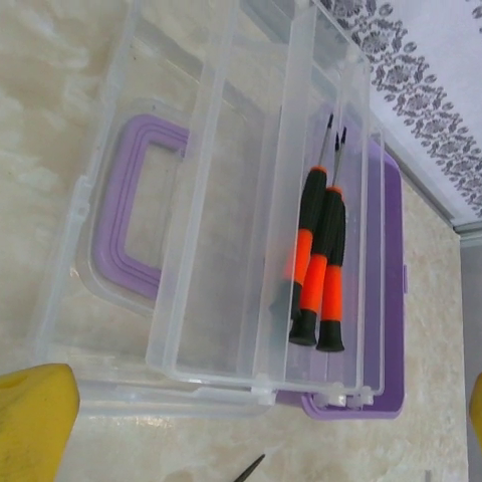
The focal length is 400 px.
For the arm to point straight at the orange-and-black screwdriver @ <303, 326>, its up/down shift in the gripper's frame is 5 cm down.
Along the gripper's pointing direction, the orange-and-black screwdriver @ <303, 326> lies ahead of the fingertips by 9 cm.
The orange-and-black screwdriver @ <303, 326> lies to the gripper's right.
